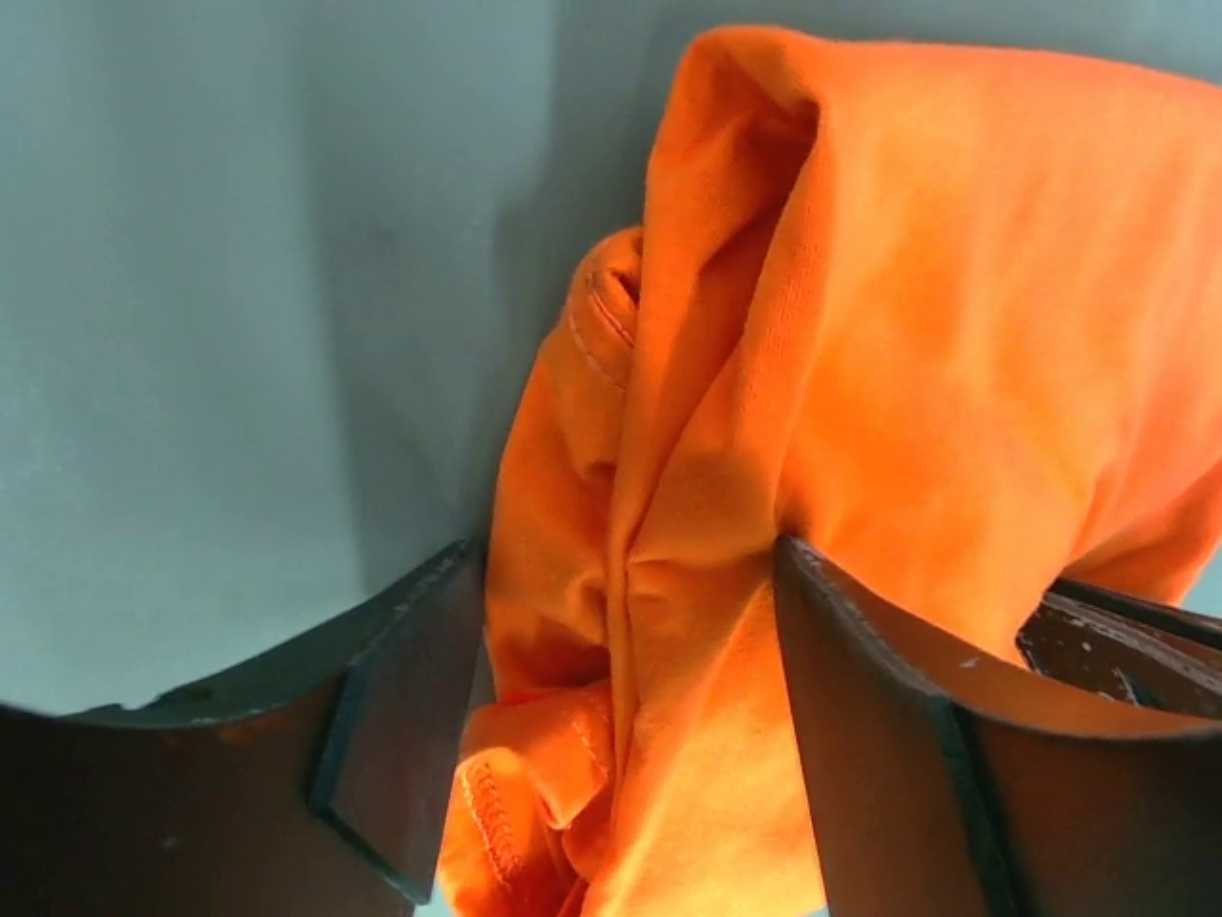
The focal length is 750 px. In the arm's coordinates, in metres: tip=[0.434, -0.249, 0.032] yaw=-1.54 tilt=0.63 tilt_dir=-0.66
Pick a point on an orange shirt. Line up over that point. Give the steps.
Orange shirt: at (902, 325)
Going straight down, the gripper lands at: (625, 555)
Offset right in the image: about 0.043 m
Offset up in the image: about 0.046 m
Image right, in the arm's axes = (cos(yaw), sin(yaw)) = (cos(-1.54), sin(-1.54)) = (0.031, -1.000)
Image up, in the arm's axes = (-sin(yaw), cos(yaw)) = (1.000, 0.031)
Move = offset right * image right + offset up * image up = 0.043 * (0.031, -1.000) + 0.046 * (1.000, 0.031) = (0.047, -0.042) m
Goal = tip + move = (0.434, -0.249) + (0.047, -0.042) = (0.481, -0.291) m
Distance to move = sqrt(0.047^2 + (-0.042)^2) = 0.063 m
Lined up already (within 0.02 m)? 0.063 >= 0.02, so no
